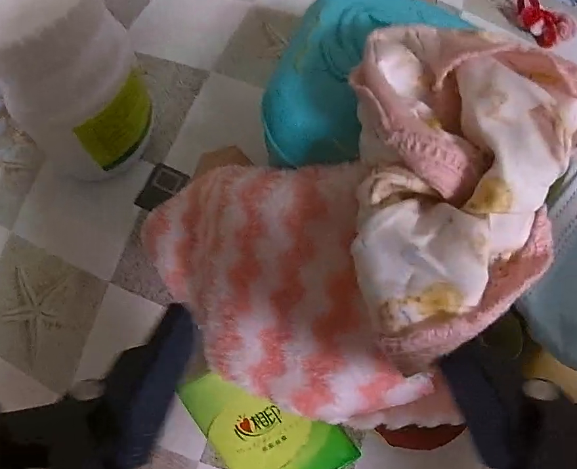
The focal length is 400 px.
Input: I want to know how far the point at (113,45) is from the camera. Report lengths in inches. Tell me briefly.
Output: That's 5.0 inches.
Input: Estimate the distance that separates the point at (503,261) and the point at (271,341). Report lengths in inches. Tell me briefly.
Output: It comes to 2.9 inches.
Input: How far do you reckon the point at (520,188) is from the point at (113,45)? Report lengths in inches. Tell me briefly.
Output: Roughly 5.5 inches in a straight line.
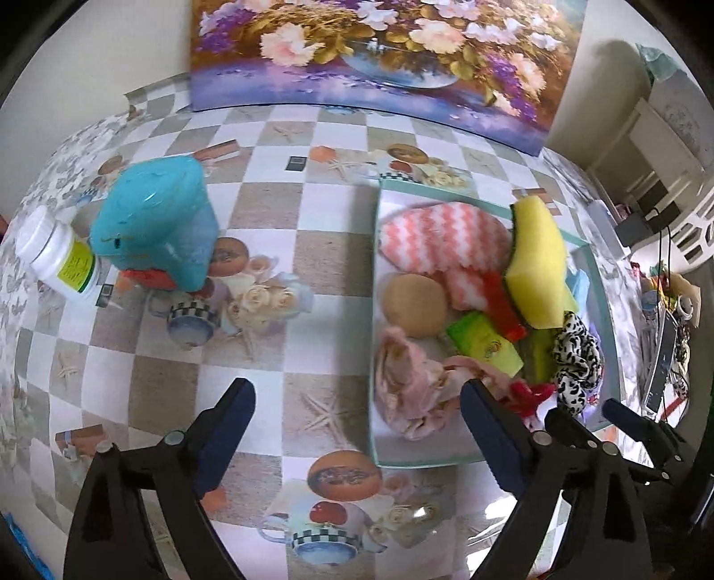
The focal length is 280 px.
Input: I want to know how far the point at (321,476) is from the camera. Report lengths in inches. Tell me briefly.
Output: That's 6.5 inches.
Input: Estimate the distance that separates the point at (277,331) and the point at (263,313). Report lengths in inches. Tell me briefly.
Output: It comes to 0.7 inches.
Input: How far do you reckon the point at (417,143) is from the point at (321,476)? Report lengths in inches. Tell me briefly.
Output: Roughly 14.8 inches in a straight line.
